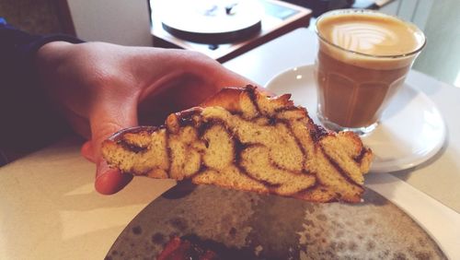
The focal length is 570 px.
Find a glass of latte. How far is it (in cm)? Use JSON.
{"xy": [362, 65], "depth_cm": 38.2}
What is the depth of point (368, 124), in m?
0.420
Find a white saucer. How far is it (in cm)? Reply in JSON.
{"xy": [394, 129], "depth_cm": 41.2}
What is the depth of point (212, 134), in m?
0.298
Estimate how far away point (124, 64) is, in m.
0.360
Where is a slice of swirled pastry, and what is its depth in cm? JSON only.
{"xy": [247, 148], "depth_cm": 30.3}
